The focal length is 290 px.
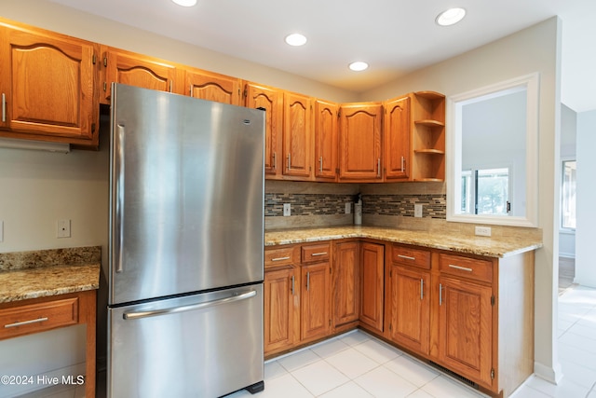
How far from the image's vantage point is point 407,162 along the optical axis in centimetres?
261

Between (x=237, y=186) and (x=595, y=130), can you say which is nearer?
(x=237, y=186)

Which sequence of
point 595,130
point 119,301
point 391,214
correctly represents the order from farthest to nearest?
point 595,130 > point 391,214 > point 119,301

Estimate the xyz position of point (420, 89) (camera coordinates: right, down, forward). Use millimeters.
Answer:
(1211, -1078, 2846)

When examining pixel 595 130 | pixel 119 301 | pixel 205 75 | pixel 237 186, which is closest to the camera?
pixel 119 301

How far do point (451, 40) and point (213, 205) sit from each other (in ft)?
7.33

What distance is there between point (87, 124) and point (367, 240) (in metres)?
2.21

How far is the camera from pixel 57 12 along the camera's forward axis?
1885 mm

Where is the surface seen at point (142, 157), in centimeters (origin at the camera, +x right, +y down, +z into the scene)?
(-80, -21, 147)

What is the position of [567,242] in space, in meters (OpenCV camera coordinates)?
(5.45, 0.89, 5.82)

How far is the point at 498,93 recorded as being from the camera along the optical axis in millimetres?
2336

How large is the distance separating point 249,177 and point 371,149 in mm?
1506

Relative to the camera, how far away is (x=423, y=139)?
268cm

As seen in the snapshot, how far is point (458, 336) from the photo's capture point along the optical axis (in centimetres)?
191

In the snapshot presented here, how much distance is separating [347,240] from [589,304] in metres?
3.24

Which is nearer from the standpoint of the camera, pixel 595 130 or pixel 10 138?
pixel 10 138

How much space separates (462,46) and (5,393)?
4052 millimetres

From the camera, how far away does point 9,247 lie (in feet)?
5.83

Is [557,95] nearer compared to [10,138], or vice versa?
[10,138]

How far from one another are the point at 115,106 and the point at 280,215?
1744 millimetres

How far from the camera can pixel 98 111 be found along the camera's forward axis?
5.76 ft

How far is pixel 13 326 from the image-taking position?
130cm

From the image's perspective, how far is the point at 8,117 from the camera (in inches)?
60.0
